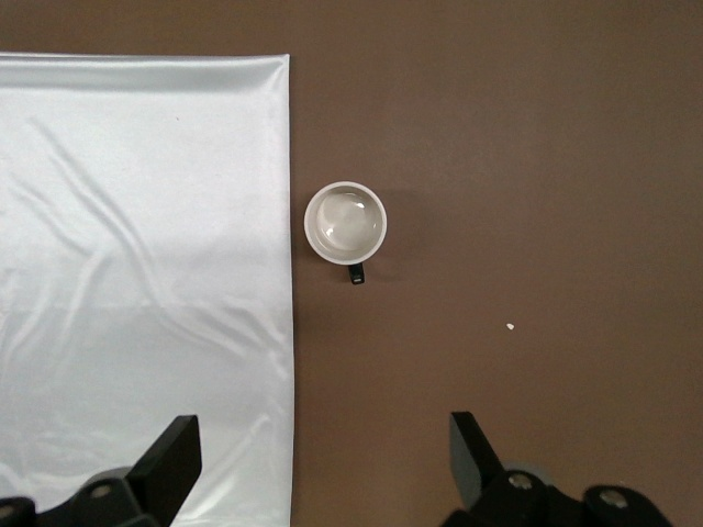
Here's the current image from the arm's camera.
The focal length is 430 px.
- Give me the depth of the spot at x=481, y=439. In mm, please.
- around 128 mm
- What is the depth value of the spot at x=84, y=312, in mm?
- around 598 mm
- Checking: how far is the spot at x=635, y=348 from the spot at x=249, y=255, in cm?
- around 55.3 cm
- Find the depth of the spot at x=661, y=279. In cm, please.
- around 57.4 cm
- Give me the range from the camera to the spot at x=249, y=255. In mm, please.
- around 581 mm
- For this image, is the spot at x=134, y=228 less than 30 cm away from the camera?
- no
